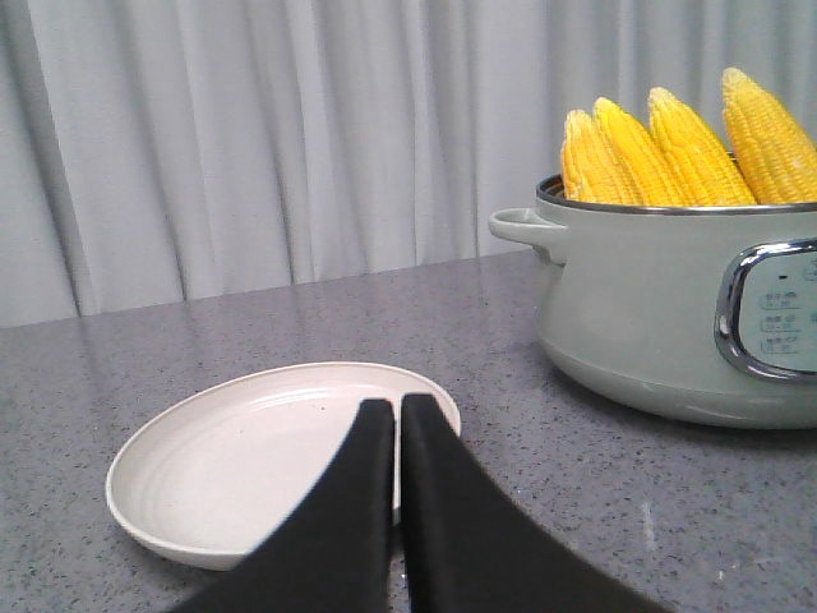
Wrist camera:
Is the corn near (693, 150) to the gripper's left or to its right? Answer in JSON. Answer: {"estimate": "right"}
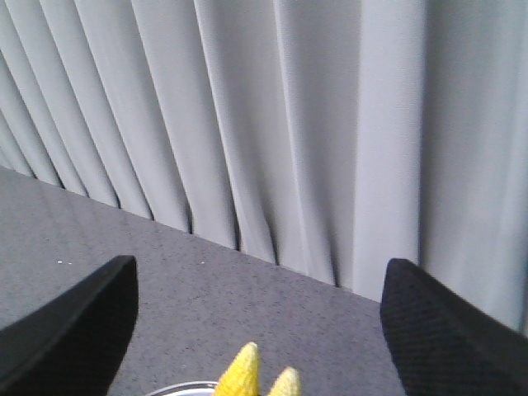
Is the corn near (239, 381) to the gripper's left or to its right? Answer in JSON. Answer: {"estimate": "left"}
